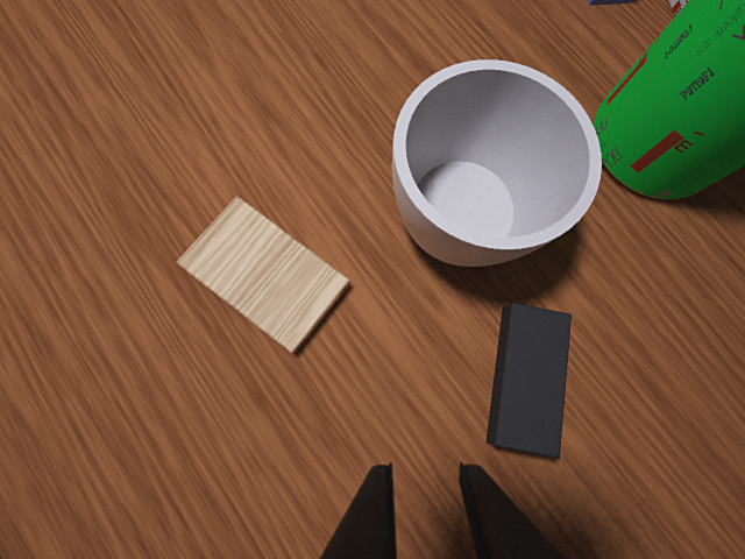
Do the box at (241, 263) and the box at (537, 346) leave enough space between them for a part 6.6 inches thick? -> no
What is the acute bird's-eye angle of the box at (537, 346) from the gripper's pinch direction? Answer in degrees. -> 79 degrees
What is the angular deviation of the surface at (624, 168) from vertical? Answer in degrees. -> 0 degrees
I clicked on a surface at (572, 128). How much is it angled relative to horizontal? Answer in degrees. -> 88 degrees
